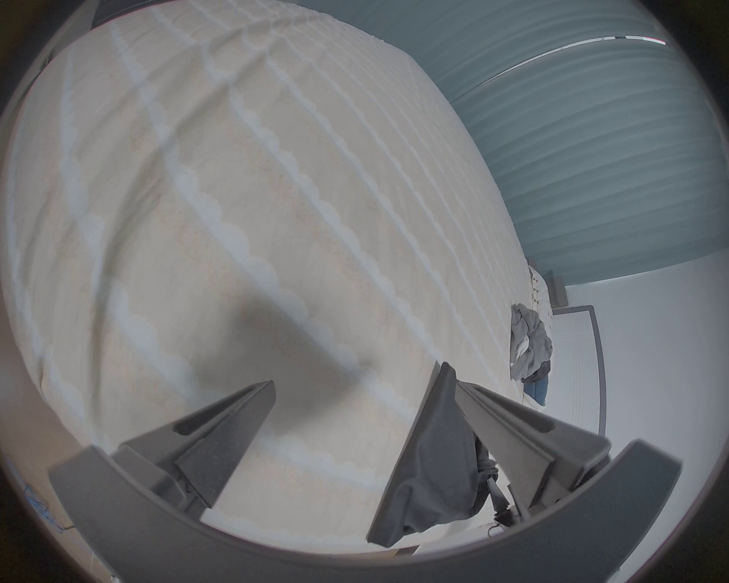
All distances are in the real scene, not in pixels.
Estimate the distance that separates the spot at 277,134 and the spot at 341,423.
9.8 in

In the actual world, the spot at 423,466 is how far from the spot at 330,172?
12.8 in

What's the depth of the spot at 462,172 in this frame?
17.4 in

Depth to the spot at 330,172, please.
6.6 in

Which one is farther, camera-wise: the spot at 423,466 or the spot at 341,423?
the spot at 423,466

